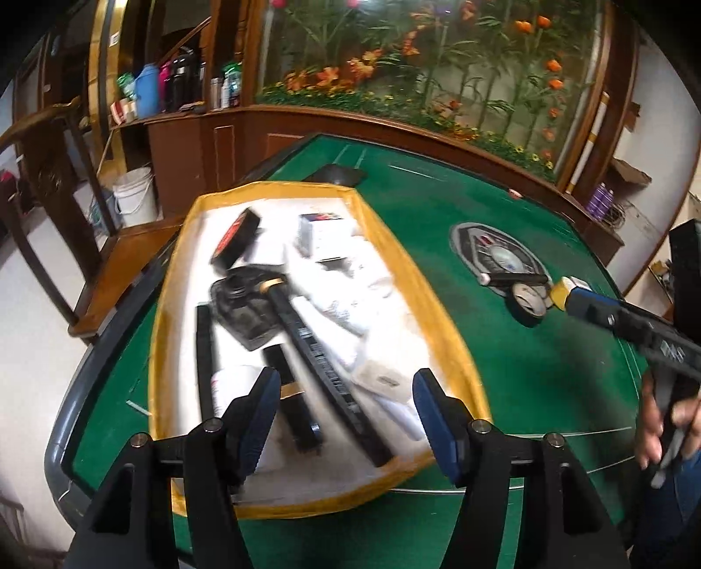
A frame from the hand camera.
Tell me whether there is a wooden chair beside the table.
Yes, a wooden chair stands at the left side of the table.
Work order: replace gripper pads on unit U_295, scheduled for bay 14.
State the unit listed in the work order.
U_295
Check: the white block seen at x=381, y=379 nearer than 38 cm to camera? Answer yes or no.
Yes.
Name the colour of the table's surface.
The table's surface is green.
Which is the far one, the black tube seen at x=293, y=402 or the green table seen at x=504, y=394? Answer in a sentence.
It would be the green table.
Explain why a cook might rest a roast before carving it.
Resting lets the juices settle back into the meat, so less runs out when it is carved.
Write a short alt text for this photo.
A gripper reaches over a tray of assorted items on a table, with a floral display behind it.
